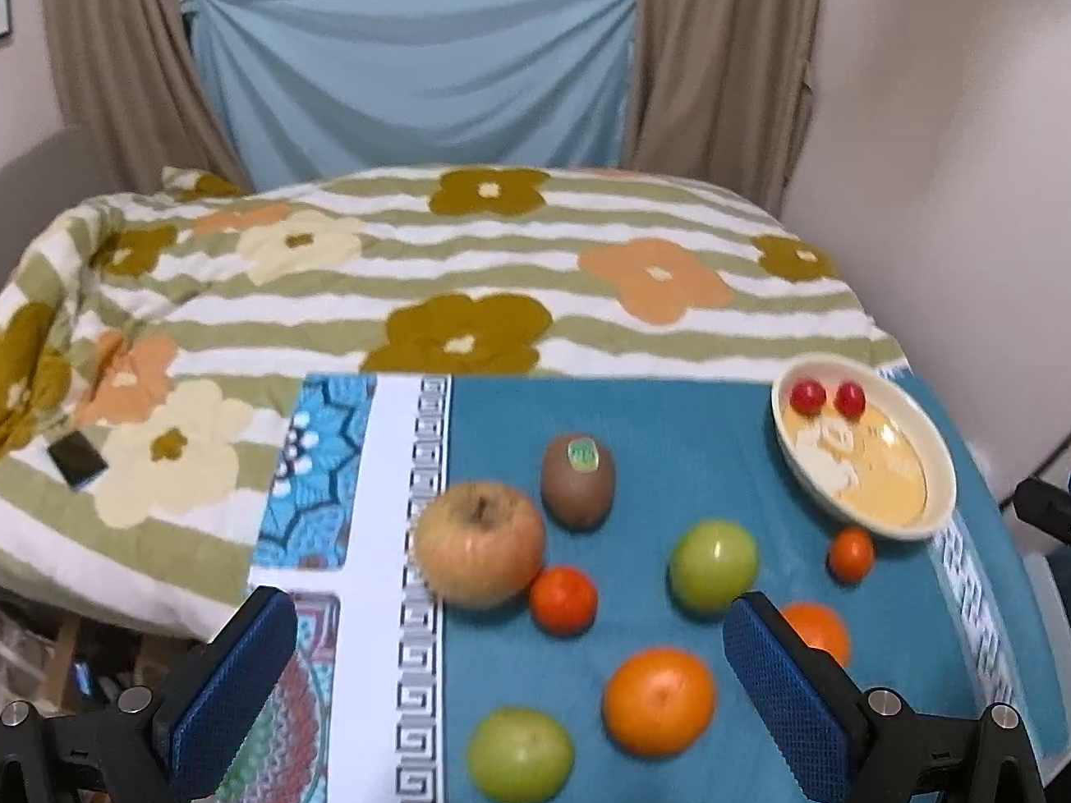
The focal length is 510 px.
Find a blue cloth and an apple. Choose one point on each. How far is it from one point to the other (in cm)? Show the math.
Blue cloth: at (321, 80), depth ≈ 112.4 cm
Apple: at (476, 543), depth ≈ 25.3 cm
Difference across the image ≈ 125.9 cm
Depth difference = 112.4 - 25.3 = 87.1 cm
Straight-line distance = √(difference across the image² + depth difference²) = √(125.9² + 87.1²) = 153.1 cm
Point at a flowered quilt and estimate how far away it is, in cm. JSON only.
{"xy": [167, 324], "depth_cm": 77.5}
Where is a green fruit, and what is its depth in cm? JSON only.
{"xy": [517, 754], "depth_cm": 19.9}
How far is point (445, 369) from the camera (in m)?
0.709
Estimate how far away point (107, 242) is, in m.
0.819
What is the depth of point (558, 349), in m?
0.729
